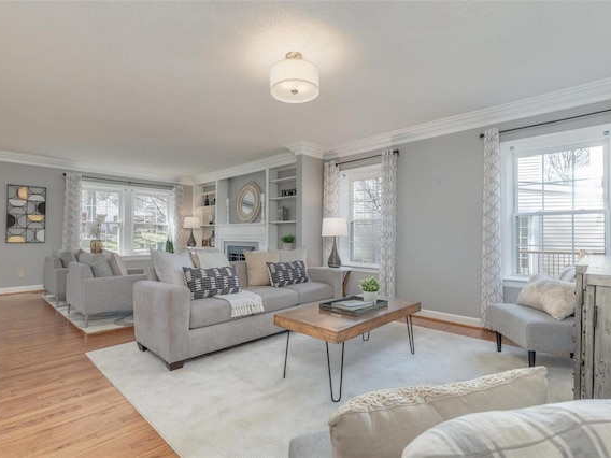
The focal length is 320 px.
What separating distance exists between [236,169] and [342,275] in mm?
3702

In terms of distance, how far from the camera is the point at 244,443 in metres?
1.71

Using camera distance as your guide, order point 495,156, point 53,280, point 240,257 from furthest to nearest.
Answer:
point 240,257
point 53,280
point 495,156

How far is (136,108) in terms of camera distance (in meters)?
3.78

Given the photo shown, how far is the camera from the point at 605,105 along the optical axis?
10.3ft

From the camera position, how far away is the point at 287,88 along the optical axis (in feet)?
8.45

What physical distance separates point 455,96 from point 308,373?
3.10 m

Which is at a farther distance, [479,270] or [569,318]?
[479,270]

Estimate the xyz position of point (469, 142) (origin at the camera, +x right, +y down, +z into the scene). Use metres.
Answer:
(2.05, -1.08, 3.99)

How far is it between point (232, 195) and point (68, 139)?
10.3 feet

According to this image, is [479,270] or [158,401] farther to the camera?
[479,270]

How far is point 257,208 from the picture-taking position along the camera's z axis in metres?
6.49

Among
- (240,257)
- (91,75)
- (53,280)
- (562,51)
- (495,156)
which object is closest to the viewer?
(562,51)

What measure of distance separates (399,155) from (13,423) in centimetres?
465

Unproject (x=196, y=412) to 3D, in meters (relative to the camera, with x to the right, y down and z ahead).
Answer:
(-0.67, 1.13, 2.01)

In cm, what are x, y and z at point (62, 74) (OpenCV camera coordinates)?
(-220, -140, 298)

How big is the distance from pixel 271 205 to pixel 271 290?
2.86 m

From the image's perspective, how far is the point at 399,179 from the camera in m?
4.64

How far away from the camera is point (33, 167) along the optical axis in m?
6.11

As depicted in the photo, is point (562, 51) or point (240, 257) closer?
point (562, 51)

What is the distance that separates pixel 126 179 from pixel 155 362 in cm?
563

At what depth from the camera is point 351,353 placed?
296cm

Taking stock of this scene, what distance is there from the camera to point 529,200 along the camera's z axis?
12.0ft
